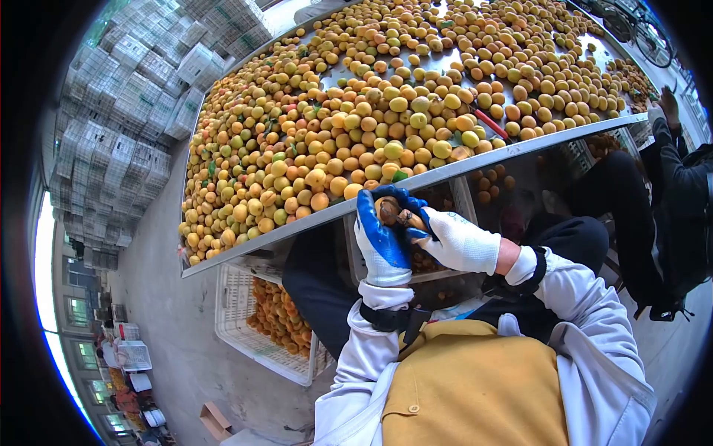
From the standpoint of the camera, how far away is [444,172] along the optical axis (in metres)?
0.423

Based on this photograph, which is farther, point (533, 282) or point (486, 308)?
point (486, 308)

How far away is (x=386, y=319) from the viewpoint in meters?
0.314

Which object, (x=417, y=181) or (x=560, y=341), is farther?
(x=417, y=181)

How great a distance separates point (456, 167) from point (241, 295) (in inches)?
40.04

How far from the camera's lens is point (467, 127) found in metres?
0.430

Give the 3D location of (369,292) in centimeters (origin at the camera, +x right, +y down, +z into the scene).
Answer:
(-0.8, 9.8, 32.1)

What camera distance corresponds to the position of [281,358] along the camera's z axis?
2.359 ft

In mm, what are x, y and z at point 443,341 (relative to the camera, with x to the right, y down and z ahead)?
(113, 191, 330)

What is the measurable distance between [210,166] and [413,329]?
80.5cm

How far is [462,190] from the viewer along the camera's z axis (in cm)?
59.4

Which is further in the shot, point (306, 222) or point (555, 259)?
point (306, 222)

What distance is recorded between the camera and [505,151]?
398mm

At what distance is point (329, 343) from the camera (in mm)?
500

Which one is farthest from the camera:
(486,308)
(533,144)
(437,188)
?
(437,188)

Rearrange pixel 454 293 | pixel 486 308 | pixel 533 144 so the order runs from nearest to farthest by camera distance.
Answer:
pixel 533 144, pixel 486 308, pixel 454 293

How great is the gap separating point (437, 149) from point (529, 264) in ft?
0.954

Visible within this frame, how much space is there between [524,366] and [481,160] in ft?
1.218

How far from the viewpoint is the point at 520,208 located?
0.733 meters

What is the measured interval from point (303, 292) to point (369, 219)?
30.1 centimetres

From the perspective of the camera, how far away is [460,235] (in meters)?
0.280

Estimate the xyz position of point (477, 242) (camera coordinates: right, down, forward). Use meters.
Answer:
(0.134, 0.023, 0.276)

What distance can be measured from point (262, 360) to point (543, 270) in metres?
0.892
